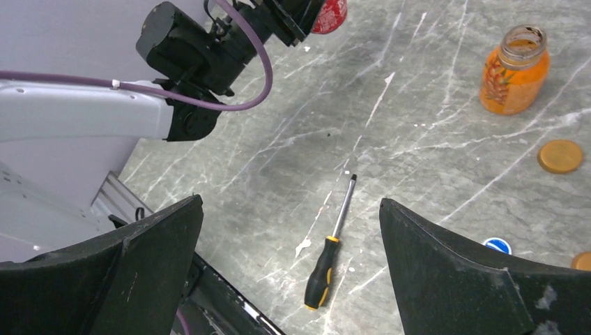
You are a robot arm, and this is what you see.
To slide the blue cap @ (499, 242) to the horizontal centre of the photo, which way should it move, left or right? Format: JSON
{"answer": "left"}

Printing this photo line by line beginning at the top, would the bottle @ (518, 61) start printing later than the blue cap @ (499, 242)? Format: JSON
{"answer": "no"}

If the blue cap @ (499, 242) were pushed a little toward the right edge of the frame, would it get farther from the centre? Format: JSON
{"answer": "yes"}

